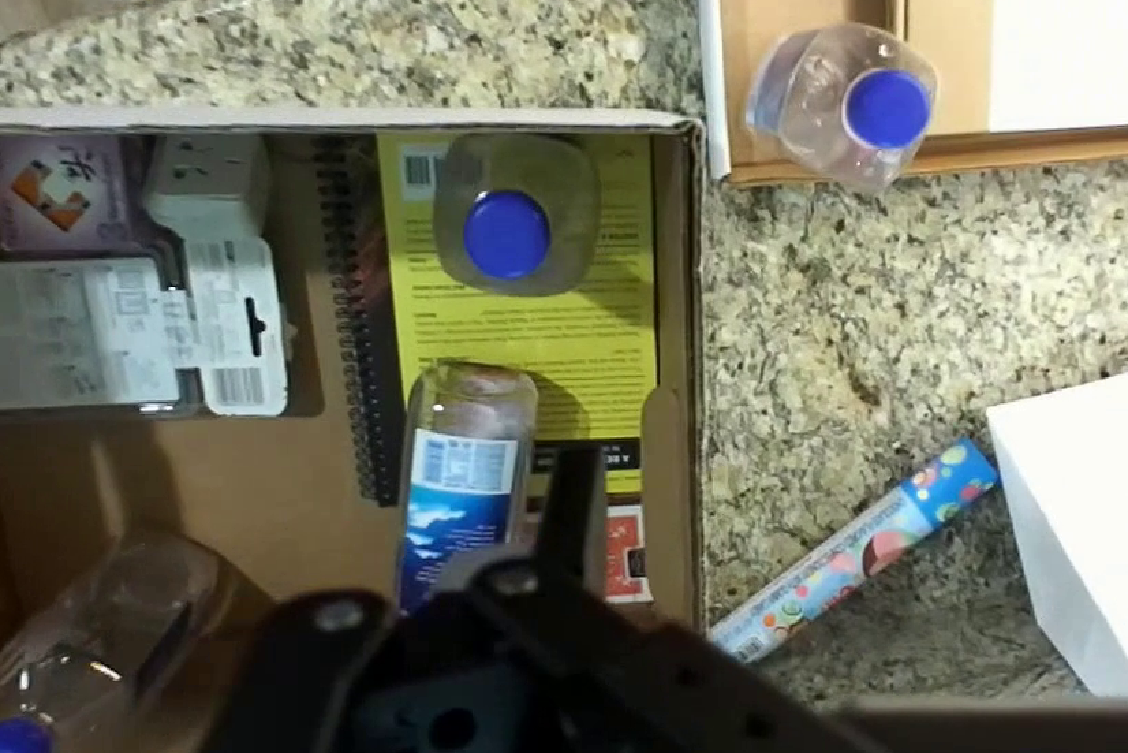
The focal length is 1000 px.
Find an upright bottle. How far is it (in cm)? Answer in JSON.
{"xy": [514, 219], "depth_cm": 34.3}
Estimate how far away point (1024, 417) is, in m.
0.582
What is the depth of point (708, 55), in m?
0.528
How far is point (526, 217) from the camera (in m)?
0.343
